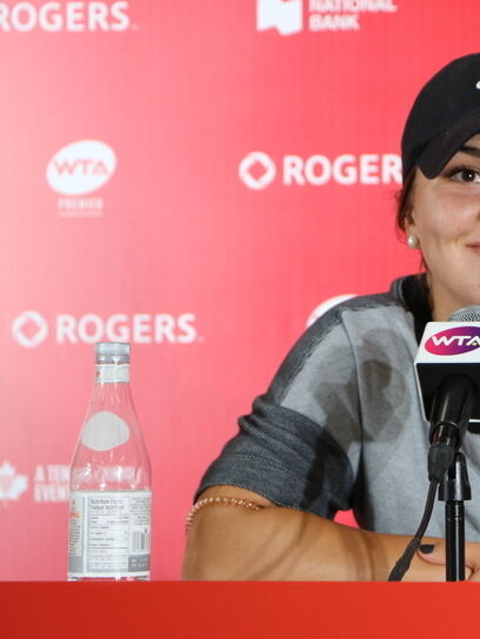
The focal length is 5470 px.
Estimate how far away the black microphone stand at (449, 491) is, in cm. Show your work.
Opposite edges: (453, 377), (448, 581)
Actual span ~ 16.5 cm
Span in pixels = sqrt((453 - 448)**2 + (581 - 377)**2) = 204 px
Distance from the camera = focal length * actual span / span in pixels = 5470 * 16.5 / 204 = 442.4 cm
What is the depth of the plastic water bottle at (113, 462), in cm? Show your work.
Opposite edges: (115, 341), (109, 579)
Actual span ~ 20.3 cm
Span in pixels = sqrt((115 - 109)**2 + (579 - 341)**2) = 238 px
Distance from the camera = focal length * actual span / span in pixels = 5470 * 20.3 / 238 = 466.6 cm
